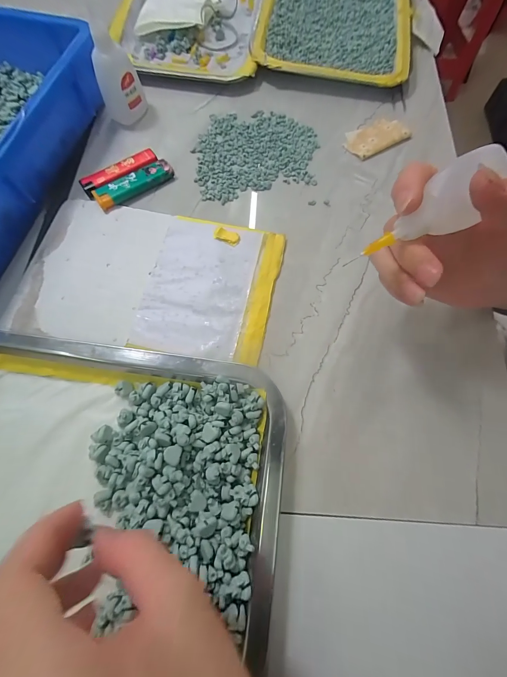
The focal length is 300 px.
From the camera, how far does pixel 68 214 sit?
10.94 inches

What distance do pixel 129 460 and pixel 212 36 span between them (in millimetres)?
504

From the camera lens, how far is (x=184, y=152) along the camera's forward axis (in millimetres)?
304

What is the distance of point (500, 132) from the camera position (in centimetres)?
147.7

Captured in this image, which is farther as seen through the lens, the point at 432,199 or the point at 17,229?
the point at 17,229

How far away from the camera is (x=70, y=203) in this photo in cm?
28.2

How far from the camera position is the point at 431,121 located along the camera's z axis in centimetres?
32.5

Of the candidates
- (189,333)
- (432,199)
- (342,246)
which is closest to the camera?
(432,199)

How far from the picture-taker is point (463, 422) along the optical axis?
0.774 feet

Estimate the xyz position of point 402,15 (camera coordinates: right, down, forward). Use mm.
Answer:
(196, -425, 357)

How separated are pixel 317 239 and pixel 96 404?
237 millimetres

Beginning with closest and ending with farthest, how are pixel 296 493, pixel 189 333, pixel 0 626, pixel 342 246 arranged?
pixel 0 626 → pixel 296 493 → pixel 189 333 → pixel 342 246

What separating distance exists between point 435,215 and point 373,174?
192mm

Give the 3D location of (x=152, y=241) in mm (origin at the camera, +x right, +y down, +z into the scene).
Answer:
(-94, -92, 270)

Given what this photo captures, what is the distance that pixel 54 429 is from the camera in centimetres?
22.4

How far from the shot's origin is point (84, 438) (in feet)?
0.727

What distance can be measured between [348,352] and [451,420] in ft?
0.306

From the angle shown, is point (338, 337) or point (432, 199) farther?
point (338, 337)

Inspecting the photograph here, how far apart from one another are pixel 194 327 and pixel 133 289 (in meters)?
0.066

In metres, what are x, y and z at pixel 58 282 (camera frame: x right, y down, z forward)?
(-0.171, -0.050, 0.257)

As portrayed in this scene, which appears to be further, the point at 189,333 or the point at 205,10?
the point at 205,10

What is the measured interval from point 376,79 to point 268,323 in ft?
1.059

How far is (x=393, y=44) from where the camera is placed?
34.4 cm
